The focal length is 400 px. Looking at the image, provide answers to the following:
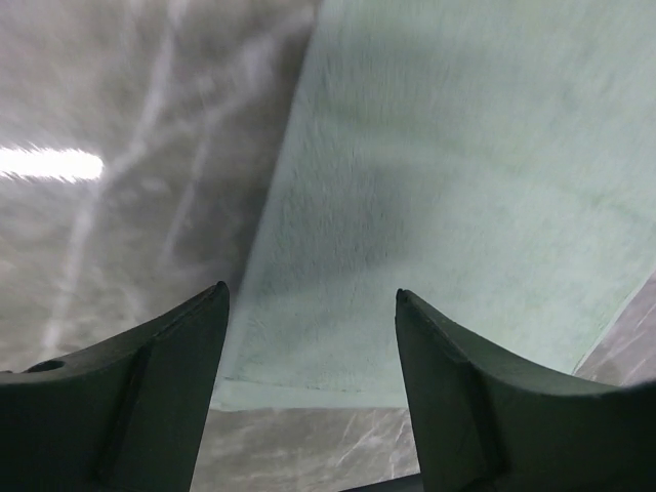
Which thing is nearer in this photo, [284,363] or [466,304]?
[284,363]

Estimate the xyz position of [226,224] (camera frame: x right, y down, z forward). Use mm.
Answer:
(-40, -9, 160)

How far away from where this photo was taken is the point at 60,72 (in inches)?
4.72

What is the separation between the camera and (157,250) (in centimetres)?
15.6

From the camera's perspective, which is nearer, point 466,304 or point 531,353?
point 466,304

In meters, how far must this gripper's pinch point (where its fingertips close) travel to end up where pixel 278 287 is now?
0.036

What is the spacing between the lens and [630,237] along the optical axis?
247 millimetres

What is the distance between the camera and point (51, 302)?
0.152 m

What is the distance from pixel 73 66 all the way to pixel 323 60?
80mm

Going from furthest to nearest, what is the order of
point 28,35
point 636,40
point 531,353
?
point 531,353 → point 636,40 → point 28,35

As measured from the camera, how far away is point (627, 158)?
8.41 inches

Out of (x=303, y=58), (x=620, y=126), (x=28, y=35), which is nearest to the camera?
(x=28, y=35)

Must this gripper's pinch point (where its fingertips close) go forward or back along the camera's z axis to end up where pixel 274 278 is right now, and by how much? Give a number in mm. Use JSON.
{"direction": "forward", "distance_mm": 29}

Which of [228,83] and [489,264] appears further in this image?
[489,264]

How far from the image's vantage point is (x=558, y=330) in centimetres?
26.9

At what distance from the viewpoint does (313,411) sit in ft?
0.749

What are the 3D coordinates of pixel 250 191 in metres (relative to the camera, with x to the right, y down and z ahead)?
(-0.030, -0.022, 0.156)

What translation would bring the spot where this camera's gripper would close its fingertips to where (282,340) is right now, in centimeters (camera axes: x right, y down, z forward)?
(-1.6, 2.7, 4.7)

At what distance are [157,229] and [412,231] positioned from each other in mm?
111

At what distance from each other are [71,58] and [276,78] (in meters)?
0.063

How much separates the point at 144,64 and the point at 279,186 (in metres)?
0.061

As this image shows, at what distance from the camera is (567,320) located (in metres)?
0.267

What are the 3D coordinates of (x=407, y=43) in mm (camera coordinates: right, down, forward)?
(30, -76, 149)

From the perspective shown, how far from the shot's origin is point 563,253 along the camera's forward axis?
0.233 m

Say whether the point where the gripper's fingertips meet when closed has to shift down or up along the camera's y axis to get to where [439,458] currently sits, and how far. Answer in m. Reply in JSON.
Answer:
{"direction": "down", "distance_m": 0.031}

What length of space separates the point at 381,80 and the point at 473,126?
0.159 ft
